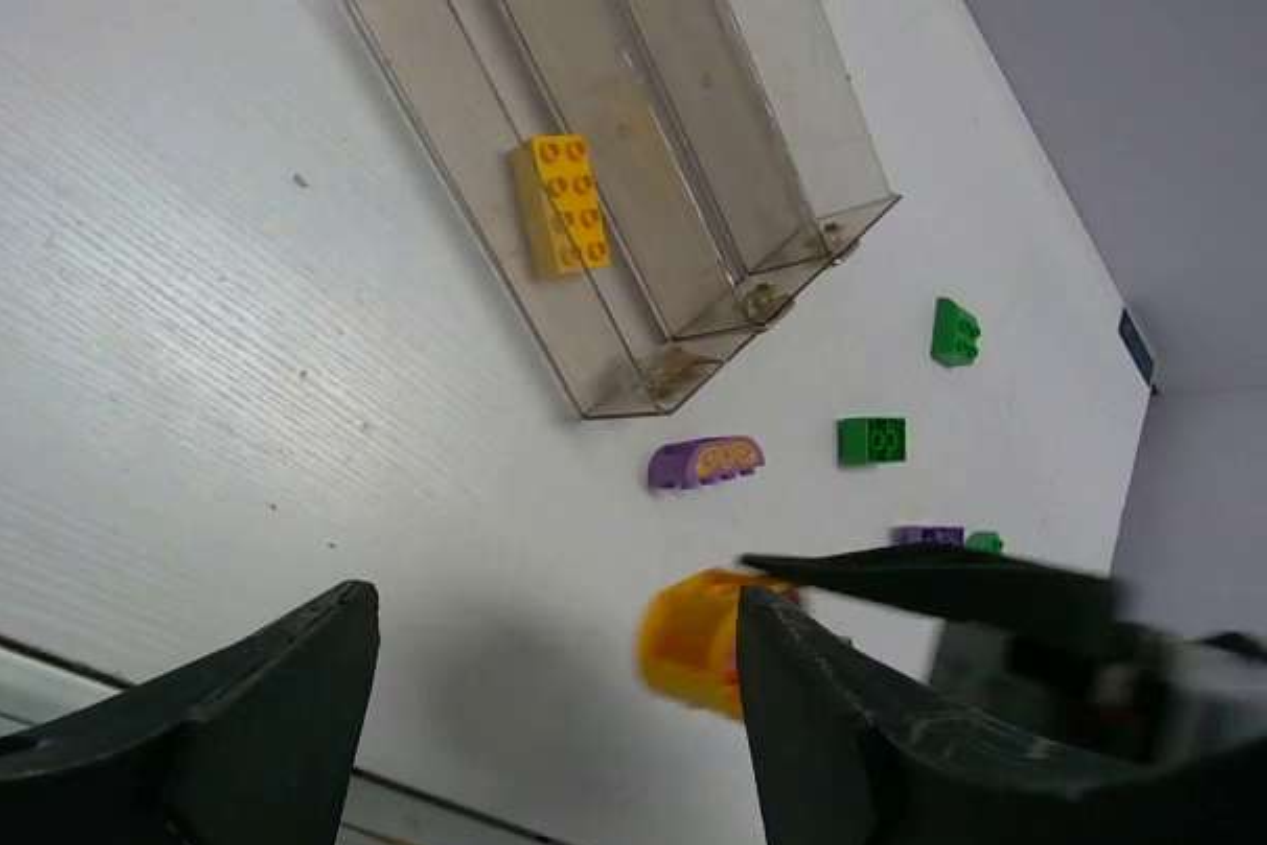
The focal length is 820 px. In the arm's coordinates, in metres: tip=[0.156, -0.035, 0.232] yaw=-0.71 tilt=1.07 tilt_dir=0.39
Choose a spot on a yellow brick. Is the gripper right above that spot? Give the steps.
Yellow brick: pixel (553, 172)
Going straight down, the gripper lands at: (207, 557)
Error right in the image ≈ 0.146 m
Error up in the image ≈ 0.180 m
Image right, in the arm's axes = (cos(yaw), sin(yaw)) = (cos(-0.71), sin(-0.71)) = (0.758, -0.652)
Image up, in the arm's axes = (-sin(yaw), cos(yaw)) = (0.652, 0.758)
Move = error right · image right + error up · image up = 0.146 · (0.758, -0.652) + 0.180 · (0.652, 0.758) = (0.228, 0.041) m
New position = tip + move = (0.156, -0.035) + (0.228, 0.041) = (0.384, 0.006) m
Distance to move = √(0.228² + 0.041²) = 0.232 m
Lined up (within 0.02 m)? 0.232 ≥ 0.02, so no
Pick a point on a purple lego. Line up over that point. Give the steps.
Purple lego: pixel (697, 461)
Going straight down, the gripper lands at: (207, 557)
Error right in the image ≈ 0.237 m
Error up in the image ≈ 0.047 m
Image right, in the arm's axes = (cos(yaw), sin(yaw)) = (cos(-0.71), sin(-0.71)) = (0.758, -0.652)
Image up, in the arm's axes = (-sin(yaw), cos(yaw)) = (0.652, 0.758)
Move = error right · image right + error up · image up = 0.237 · (0.758, -0.652) + 0.047 · (0.652, 0.758) = (0.210, -0.119) m
New position = tip + move = (0.156, -0.035) + (0.210, -0.119) = (0.366, -0.154) m
Distance to move = √(0.210² + (-0.119)²) = 0.241 m
Already lined up (within 0.02 m)? 0.241 ≥ 0.02, so no
